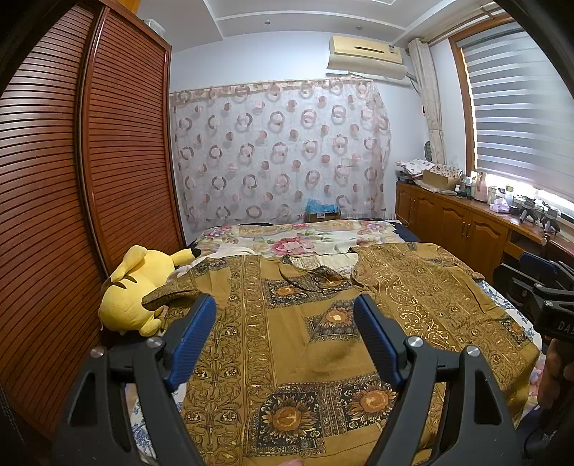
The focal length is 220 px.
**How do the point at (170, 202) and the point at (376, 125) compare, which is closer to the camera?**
The point at (170, 202) is closest.

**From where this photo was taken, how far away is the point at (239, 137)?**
About 199 cm from the camera.

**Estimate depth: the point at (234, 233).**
Around 147 cm.

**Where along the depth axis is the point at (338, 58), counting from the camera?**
Roughly 155 cm.

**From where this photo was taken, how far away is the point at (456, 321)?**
27 cm from the camera.

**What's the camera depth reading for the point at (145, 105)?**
Maybe 83 cm.

